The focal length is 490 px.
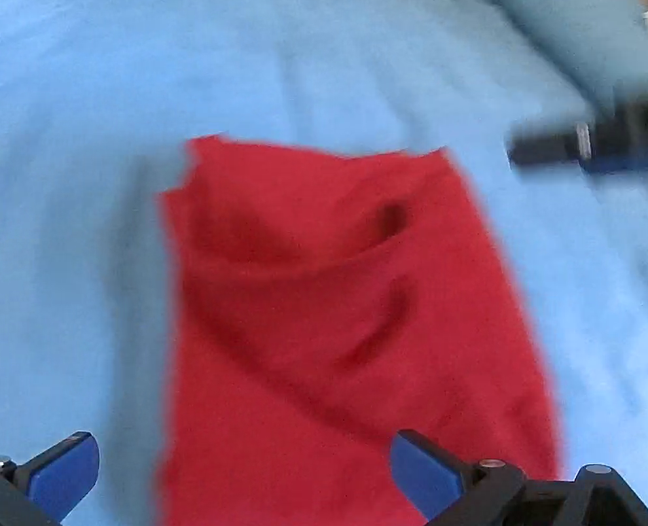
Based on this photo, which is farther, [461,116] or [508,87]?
[508,87]

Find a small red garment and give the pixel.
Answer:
[349,344]

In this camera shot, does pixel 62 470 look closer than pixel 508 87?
Yes

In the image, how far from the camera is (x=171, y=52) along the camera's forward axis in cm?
44.1

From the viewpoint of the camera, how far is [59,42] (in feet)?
1.356

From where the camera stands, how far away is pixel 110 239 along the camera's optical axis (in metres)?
0.266

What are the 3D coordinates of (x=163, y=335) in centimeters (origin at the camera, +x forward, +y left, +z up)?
(23.7, 8.1, -3.6)

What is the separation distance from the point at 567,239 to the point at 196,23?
1.490ft

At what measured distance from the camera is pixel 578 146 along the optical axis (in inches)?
8.42

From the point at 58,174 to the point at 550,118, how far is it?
61.7cm

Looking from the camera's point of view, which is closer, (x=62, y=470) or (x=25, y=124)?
(x=62, y=470)

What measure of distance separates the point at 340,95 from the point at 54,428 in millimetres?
390

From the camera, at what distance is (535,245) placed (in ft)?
1.292

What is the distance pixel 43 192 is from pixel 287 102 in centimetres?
23.0

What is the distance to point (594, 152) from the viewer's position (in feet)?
0.686

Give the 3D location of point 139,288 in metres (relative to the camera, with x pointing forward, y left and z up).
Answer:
(0.251, 0.099, -0.013)

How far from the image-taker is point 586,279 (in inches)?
15.44

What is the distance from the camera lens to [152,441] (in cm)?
19.8
